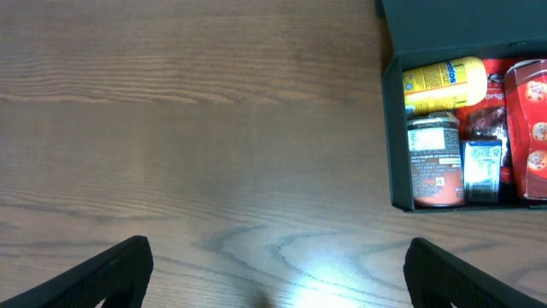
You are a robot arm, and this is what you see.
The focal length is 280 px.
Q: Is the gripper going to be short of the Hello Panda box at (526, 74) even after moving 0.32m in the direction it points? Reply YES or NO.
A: NO
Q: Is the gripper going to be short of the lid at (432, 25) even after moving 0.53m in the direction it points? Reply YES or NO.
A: NO
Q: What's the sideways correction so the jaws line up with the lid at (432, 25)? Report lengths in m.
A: right by 0.184m
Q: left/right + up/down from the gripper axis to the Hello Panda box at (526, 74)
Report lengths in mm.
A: right by 265mm and up by 20mm
